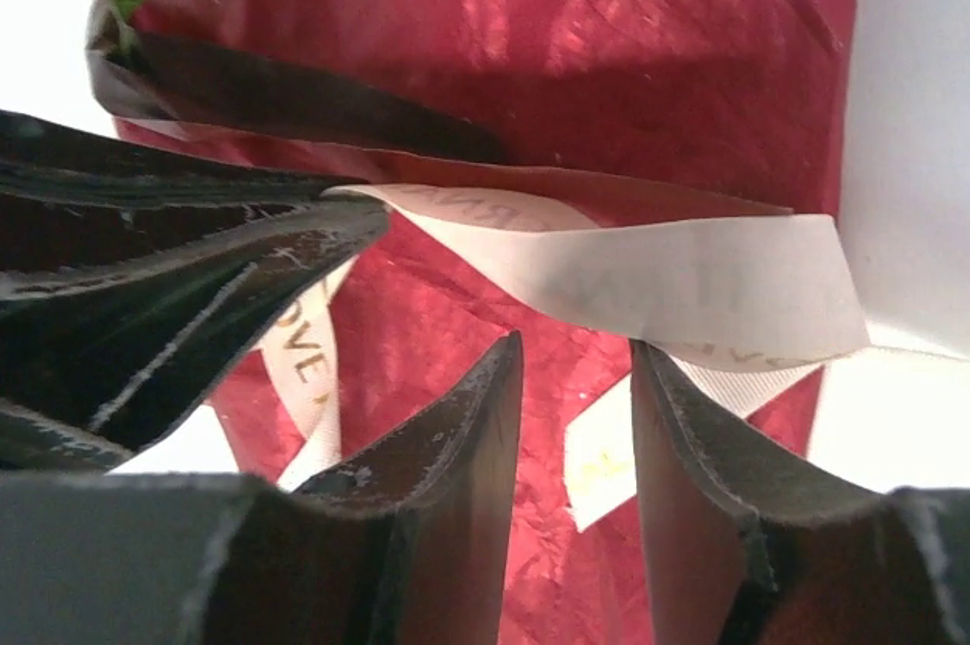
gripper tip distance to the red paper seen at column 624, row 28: 7.0 cm
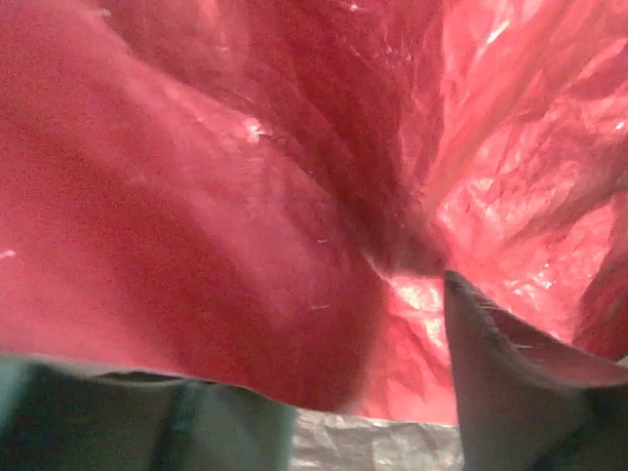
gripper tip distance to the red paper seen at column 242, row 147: 6.0 cm
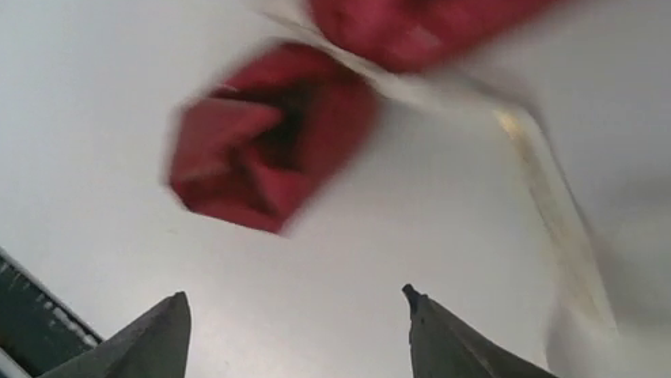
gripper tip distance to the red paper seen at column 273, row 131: 12.7 cm
